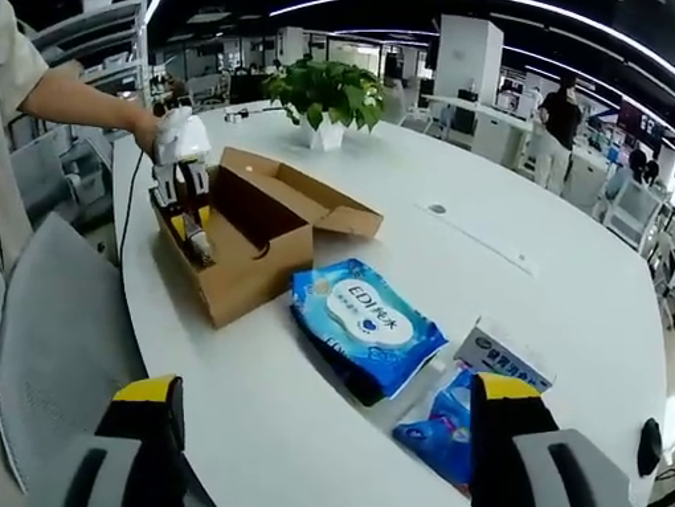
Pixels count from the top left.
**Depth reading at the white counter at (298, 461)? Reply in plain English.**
0.21 m, roughly.

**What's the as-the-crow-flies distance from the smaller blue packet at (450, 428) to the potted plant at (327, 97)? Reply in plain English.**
Just about 0.78 m.

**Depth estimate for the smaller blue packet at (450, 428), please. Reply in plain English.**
Around 0.19 m.

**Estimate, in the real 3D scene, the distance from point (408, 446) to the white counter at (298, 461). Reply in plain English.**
That's roughly 0.11 m.

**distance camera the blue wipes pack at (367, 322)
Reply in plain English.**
About 0.29 m from the camera.

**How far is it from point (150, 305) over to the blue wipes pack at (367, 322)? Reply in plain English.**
Estimated: 0.30 m.

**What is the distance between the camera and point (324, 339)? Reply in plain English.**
0.27 m from the camera.

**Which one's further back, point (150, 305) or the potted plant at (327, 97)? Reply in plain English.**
That's the potted plant at (327, 97).

